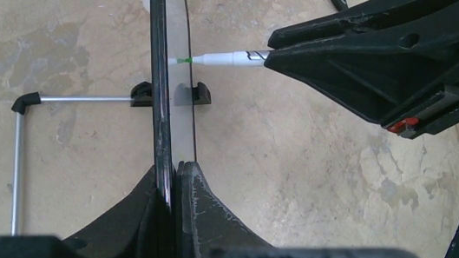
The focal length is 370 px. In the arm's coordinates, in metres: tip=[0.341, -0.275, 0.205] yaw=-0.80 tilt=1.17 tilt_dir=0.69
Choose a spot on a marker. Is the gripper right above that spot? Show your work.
Marker: pixel (243, 58)
Spot straight below the gripper: (144, 202)
Error right in the picture ≈ 0.051 m
Error up in the picture ≈ 0.081 m
Picture right, in the arm's axes = (cos(yaw), sin(yaw)) = (cos(-0.80), sin(-0.80)) = (0.697, -0.717)
Picture up, in the arm's axes = (-sin(yaw), cos(yaw)) = (0.717, 0.697)
Move = error right × picture right + error up × picture up = 0.051 × (0.697, -0.717) + 0.081 × (0.717, 0.697) = (0.094, 0.020) m
Goal = tip + move = (0.341, -0.275) + (0.094, 0.020) = (0.435, -0.255) m
Distance to move = √(0.094² + 0.020²) = 0.096 m
Lined up (within 0.02 m)? 0.096 ≥ 0.02, so no
